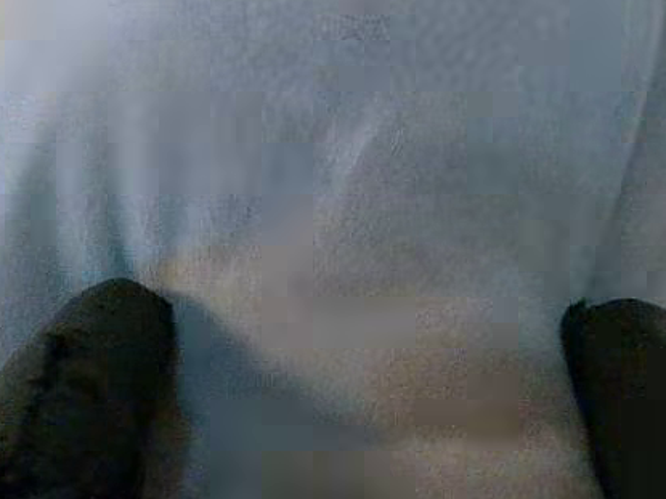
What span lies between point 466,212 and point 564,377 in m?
0.026

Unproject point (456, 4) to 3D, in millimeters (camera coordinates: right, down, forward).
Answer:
(18, -36, 97)

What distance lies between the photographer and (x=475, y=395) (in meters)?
0.085

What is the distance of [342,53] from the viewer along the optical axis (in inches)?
3.72

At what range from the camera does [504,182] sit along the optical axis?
0.097 metres

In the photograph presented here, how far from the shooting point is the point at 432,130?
3.79 inches

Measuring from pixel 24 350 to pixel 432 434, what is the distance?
52 millimetres

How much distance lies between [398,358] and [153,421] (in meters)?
0.034

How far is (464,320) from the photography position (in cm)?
8.9

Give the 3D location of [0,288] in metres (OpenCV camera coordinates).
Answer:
(-0.053, 0.006, 0.102)

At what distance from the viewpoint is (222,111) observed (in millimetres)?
102

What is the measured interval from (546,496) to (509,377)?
0.59 inches

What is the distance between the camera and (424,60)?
0.310 ft

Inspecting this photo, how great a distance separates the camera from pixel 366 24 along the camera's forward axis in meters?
0.095

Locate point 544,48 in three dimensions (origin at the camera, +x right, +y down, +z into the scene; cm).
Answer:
(3.2, -3.0, 10.0)

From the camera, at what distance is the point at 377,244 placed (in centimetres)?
9.2

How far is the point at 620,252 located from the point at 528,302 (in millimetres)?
21
